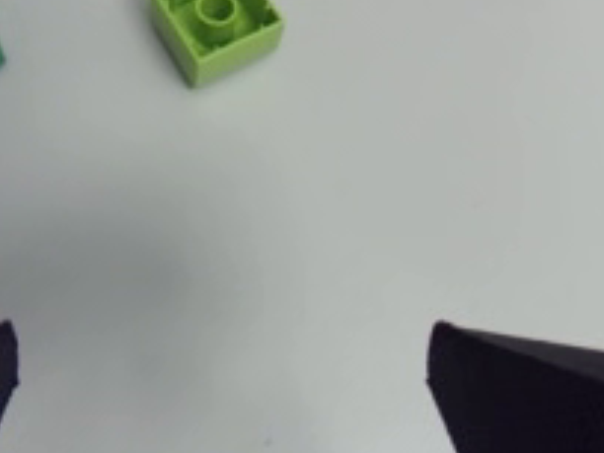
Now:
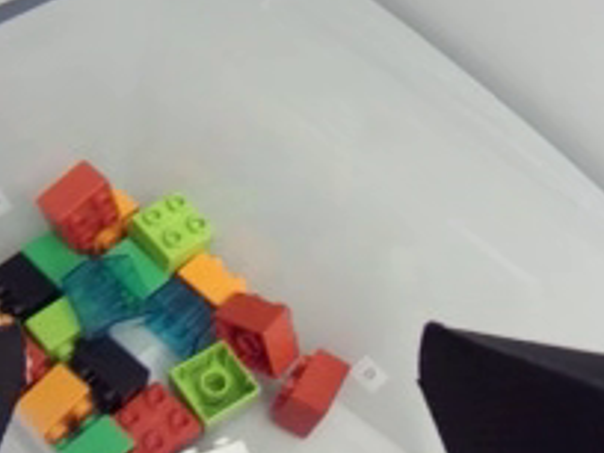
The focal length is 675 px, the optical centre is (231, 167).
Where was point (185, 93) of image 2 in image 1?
out of view
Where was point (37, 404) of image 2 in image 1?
out of view
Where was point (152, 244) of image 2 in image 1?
out of view
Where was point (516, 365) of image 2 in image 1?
on the gripper
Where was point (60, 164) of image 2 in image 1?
out of view
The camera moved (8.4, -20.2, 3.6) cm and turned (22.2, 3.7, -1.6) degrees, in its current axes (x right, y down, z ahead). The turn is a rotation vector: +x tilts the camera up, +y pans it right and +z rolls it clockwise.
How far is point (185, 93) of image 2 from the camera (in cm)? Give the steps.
Match in image 1: out of view, so can't triangulate
Depth by eye ≈ 31.3 cm
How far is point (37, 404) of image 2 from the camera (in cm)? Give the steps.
Match in image 1: out of view, so can't triangulate
Depth by eye ≈ 27.1 cm
